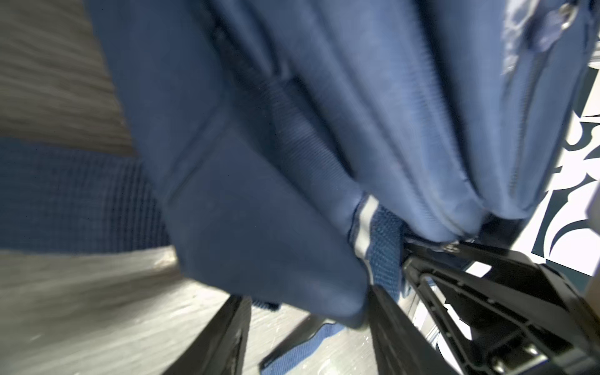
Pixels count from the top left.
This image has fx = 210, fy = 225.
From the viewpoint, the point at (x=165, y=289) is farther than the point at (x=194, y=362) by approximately 38 mm.
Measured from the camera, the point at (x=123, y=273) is 79 mm away.
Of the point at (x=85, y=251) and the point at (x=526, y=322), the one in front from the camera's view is the point at (x=85, y=251).
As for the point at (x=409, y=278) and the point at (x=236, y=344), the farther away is the point at (x=409, y=278).
